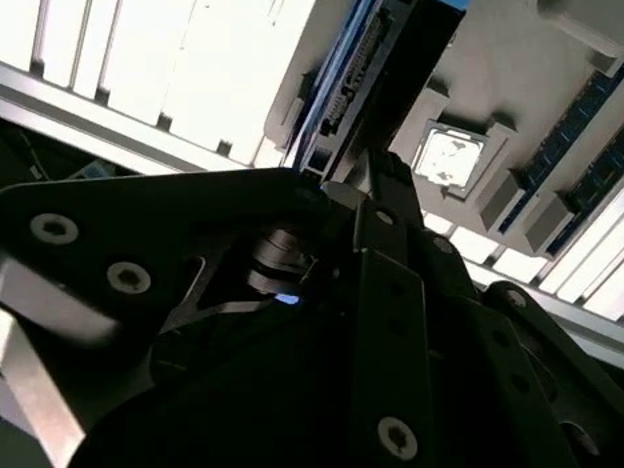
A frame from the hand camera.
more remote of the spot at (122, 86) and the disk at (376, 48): the spot at (122, 86)
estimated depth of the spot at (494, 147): 0.306m
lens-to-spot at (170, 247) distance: 0.084m
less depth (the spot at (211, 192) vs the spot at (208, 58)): the spot at (211, 192)
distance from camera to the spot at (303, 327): 0.089m
